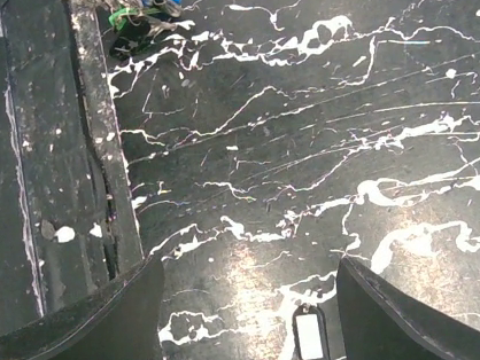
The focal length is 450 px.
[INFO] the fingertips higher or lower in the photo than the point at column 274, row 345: Higher.
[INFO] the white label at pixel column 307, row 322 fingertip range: 17.7 centimetres.
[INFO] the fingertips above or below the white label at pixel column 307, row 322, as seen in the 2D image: Above.
